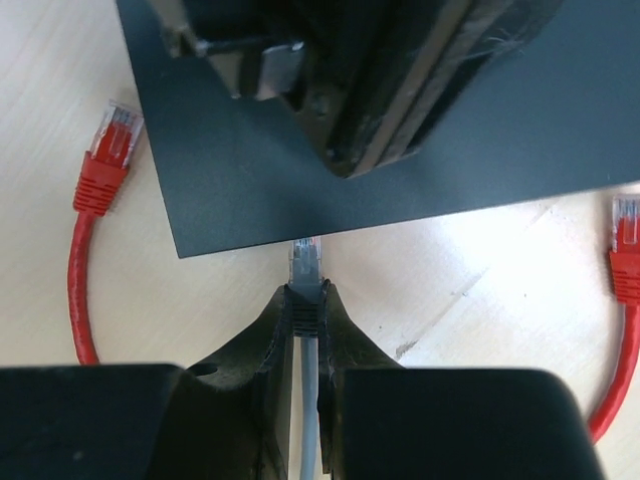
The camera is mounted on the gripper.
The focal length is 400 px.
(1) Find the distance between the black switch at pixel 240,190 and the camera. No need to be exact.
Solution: In camera coordinates, the black switch at pixel 240,190 has a depth of 6 in.
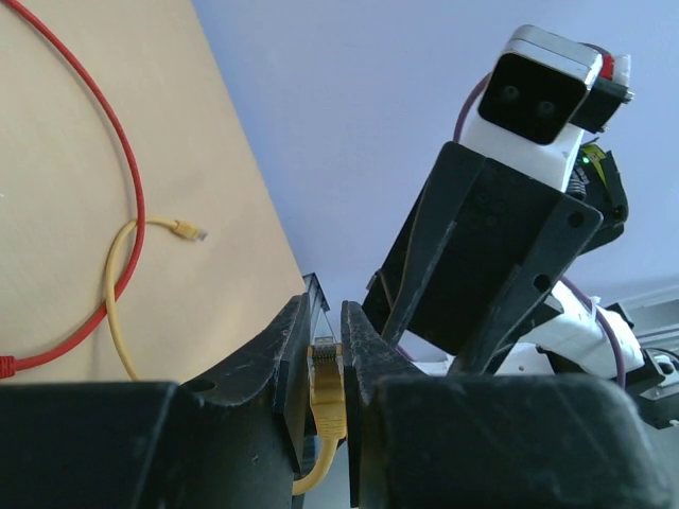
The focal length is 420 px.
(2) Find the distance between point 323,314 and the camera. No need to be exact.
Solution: In camera coordinates, point 323,314 has a depth of 34 in.
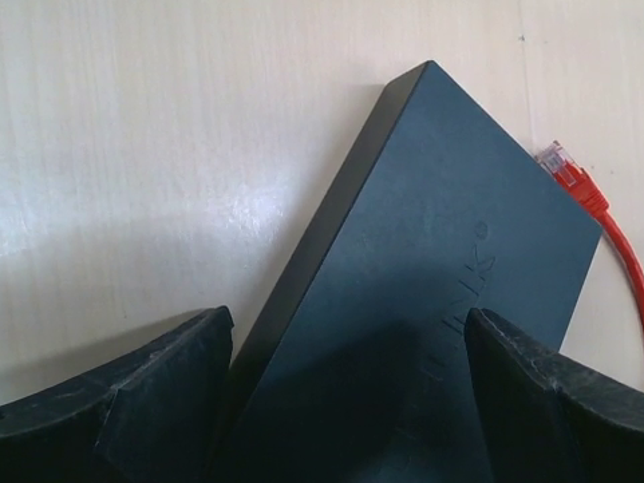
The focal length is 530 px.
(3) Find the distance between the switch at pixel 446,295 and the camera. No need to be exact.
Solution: In camera coordinates, the switch at pixel 446,295 has a depth of 7 in.
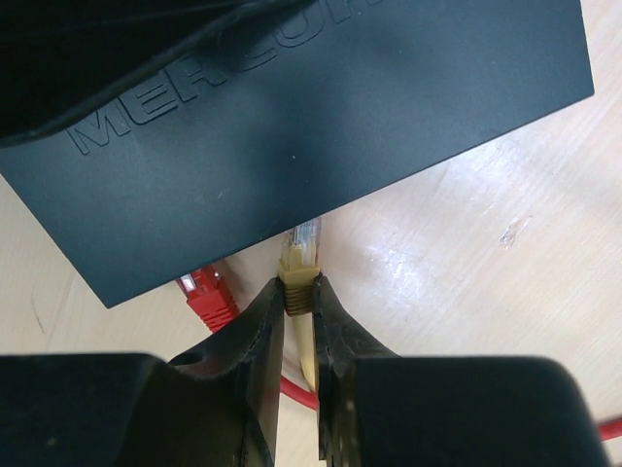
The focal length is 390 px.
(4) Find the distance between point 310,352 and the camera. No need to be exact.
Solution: In camera coordinates, point 310,352 has a depth of 6 in.
